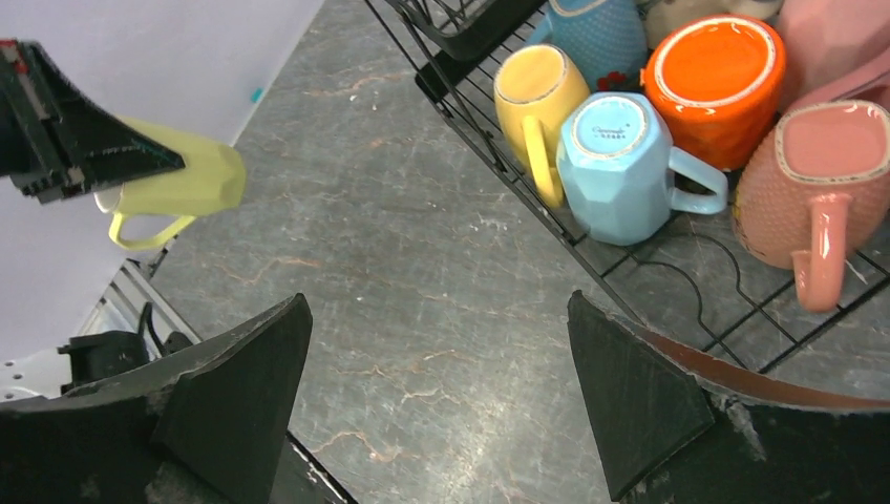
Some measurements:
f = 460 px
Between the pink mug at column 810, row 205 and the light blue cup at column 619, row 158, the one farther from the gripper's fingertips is the pink mug.
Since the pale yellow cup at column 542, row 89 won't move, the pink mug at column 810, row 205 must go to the left in the image to meet it.
